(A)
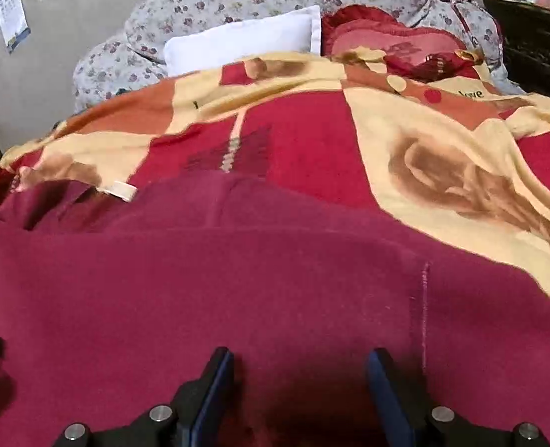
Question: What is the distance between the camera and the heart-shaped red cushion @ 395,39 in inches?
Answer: Roughly 23.8 inches

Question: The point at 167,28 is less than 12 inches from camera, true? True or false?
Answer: False

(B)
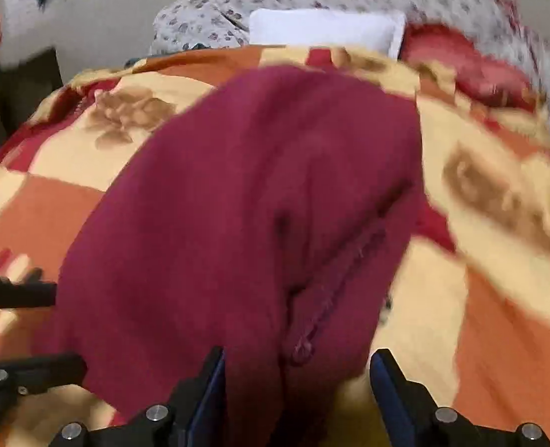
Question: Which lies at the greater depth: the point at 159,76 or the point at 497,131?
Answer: The point at 159,76

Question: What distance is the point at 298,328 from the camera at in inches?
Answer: Roughly 5.0 inches

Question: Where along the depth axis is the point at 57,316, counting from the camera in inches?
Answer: Roughly 5.5 inches

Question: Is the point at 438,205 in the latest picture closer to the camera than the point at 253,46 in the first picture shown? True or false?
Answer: True

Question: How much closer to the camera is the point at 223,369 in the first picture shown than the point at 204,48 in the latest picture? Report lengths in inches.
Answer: 27.3 inches

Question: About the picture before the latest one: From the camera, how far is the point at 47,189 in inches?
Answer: Roughly 10.0 inches

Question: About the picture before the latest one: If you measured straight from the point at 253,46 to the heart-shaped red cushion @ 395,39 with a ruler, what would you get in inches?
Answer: Roughly 13.1 inches

